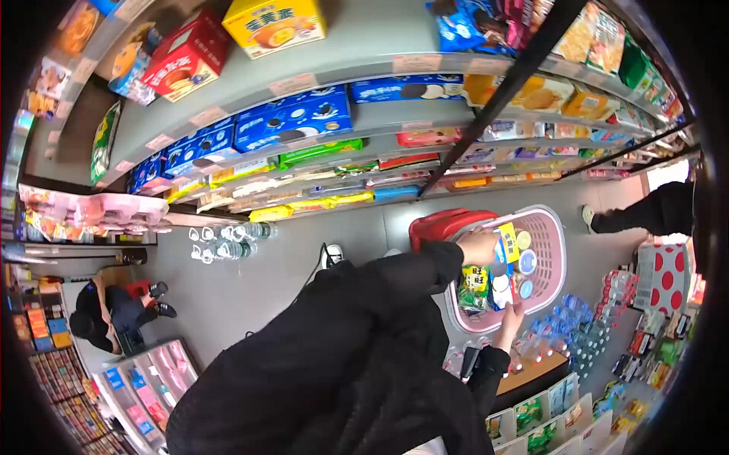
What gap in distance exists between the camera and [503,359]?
0.341 m

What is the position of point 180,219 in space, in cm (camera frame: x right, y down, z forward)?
(-105.5, -1.8, 111.0)

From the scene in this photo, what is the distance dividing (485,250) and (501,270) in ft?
0.626

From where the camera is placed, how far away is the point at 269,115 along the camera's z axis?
1.183 feet

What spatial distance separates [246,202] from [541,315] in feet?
6.306

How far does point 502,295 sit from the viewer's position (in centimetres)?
49.1

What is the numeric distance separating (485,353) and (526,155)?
0.691 metres

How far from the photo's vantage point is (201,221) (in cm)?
111.8

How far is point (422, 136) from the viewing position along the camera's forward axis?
1.614 feet

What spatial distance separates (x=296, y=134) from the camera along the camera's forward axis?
1.246ft

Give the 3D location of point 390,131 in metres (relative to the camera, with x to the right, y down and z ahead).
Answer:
(0.063, -0.166, 0.404)

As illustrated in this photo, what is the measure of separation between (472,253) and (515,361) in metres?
1.176

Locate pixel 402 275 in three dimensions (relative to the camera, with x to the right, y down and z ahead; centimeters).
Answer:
(6.3, 7.3, 31.0)

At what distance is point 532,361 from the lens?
87.1 cm

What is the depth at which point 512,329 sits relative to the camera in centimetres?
37.6

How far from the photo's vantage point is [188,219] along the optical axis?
3.690 feet

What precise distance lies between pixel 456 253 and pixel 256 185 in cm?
65.4
